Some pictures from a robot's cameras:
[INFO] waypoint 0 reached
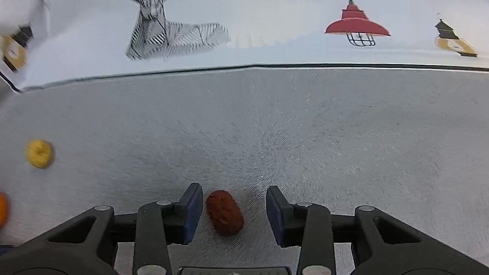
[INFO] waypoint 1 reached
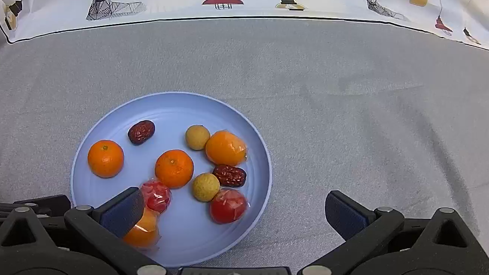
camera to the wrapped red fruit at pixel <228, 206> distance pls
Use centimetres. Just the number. 24.1
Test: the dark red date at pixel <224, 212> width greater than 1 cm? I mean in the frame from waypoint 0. yep
